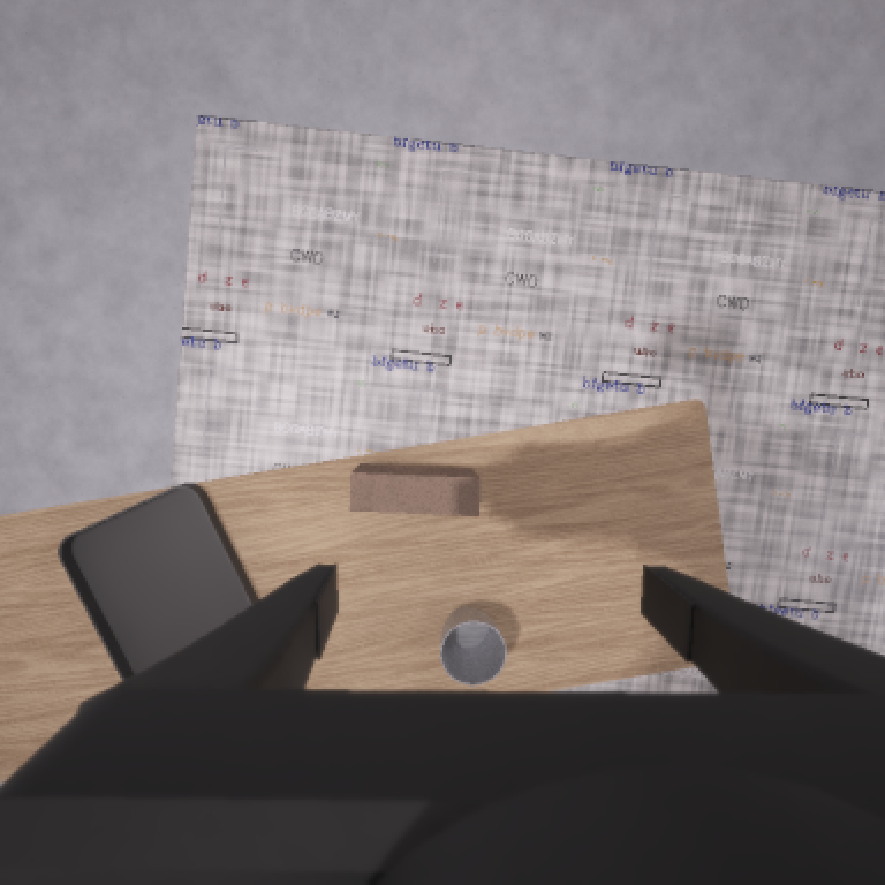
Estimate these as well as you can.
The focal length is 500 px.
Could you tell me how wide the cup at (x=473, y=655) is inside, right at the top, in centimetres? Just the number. 4.3
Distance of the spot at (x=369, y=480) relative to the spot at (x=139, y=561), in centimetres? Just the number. 19.9
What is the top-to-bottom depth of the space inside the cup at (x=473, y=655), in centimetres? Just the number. 4.0
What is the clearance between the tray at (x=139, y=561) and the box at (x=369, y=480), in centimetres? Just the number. 10.3
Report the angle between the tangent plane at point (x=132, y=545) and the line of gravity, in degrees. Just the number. 90
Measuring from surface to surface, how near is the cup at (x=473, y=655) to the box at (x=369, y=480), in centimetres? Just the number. 7.4
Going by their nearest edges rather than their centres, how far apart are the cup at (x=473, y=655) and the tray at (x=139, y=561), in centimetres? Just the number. 13.1
